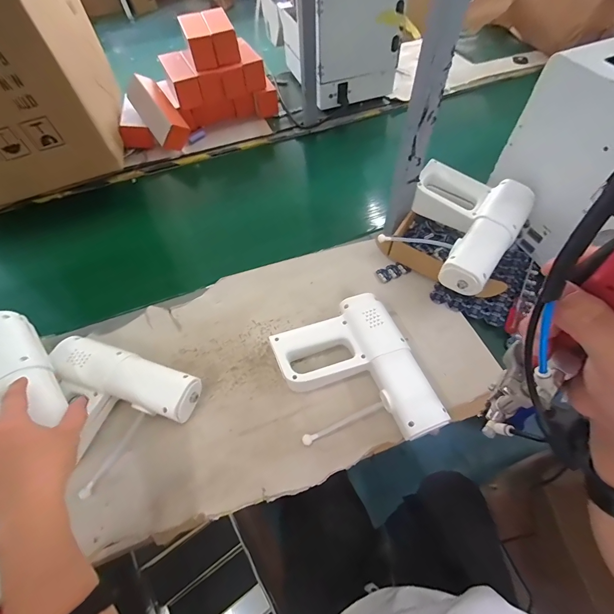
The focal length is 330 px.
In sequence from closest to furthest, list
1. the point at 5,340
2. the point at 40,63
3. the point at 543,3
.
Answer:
the point at 5,340 < the point at 40,63 < the point at 543,3

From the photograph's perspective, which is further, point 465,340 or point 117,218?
point 117,218

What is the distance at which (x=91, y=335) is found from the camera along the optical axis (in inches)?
21.63

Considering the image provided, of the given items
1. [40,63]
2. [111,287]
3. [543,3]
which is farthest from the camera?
[543,3]

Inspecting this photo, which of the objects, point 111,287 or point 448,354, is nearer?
point 448,354

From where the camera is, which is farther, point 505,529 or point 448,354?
point 505,529

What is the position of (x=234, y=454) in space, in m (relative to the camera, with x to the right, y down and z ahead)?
(-0.099, 0.201, 0.451)

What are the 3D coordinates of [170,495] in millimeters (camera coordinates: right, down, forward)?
(-178, 246, 431)

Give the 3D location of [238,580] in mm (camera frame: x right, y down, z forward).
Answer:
(-192, 768, 927)

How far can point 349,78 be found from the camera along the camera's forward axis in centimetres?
84.0

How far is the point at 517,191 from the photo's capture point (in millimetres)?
516

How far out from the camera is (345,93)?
853 millimetres

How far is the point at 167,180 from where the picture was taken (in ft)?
2.856

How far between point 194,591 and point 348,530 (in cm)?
62.6

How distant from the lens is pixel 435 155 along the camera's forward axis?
4.645 feet

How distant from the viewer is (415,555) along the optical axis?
549 mm

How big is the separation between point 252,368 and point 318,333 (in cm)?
11.8

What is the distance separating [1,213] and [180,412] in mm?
672

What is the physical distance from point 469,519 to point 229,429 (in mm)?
523

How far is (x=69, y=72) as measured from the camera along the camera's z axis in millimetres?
601

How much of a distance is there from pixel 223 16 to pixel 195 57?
14.3cm

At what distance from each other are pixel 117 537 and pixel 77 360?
23.2 cm

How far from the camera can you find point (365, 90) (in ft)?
2.853
